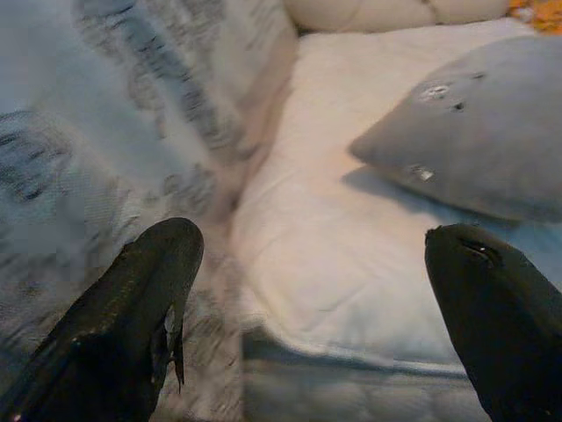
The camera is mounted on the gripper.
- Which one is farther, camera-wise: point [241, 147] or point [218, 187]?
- point [241, 147]
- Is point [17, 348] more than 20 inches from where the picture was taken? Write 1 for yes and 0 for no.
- 0
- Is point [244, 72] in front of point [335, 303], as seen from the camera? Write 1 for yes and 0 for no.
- 0
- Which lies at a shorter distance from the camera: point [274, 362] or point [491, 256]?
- point [491, 256]
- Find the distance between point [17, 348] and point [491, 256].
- 9.2 inches
